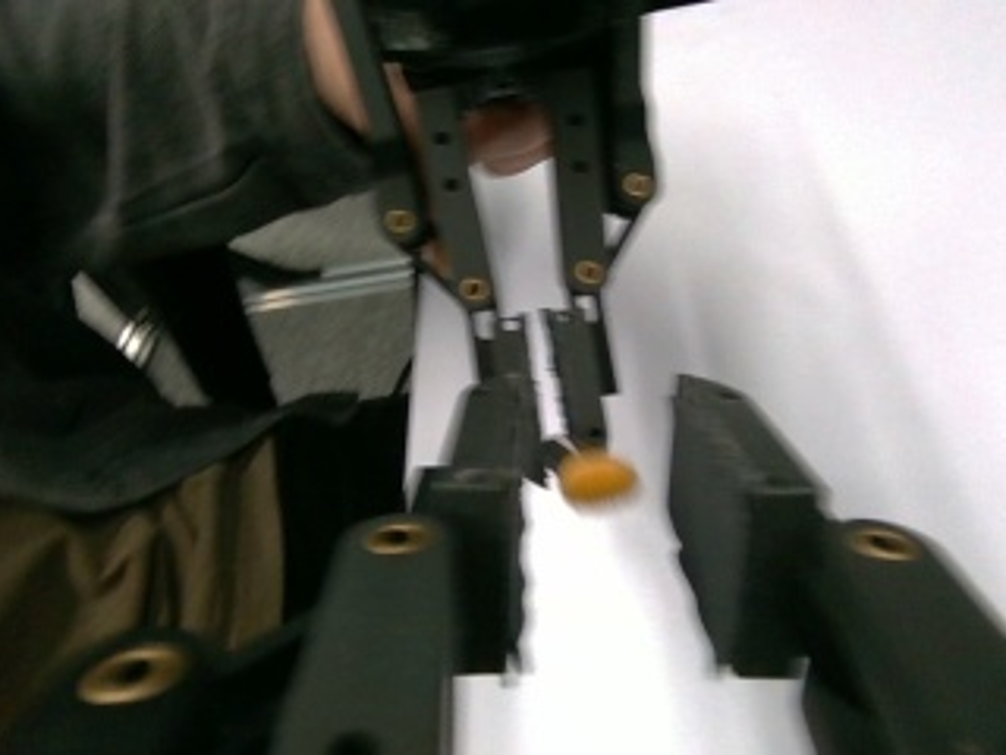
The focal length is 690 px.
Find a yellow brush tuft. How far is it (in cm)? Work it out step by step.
Position in the image: (598, 479)
Endpoints: (597, 451), (597, 504)
Apparent size = 504 - 451 = 53 px
Real size ≈ 1.2 cm
Distance = focal length * real size / apparent size = 690 * 1.2 / 53 = 15.6 cm
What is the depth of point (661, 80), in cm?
42.5
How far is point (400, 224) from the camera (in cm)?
16.0
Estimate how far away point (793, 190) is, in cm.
34.2
